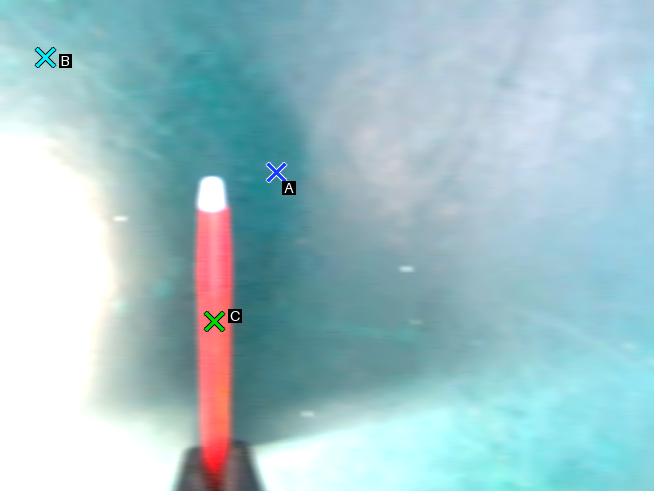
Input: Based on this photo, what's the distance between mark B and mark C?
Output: 4.8 centimetres
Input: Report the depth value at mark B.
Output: 6.4 centimetres
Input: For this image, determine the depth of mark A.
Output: 8.1 centimetres
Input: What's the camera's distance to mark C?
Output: 8.5 centimetres
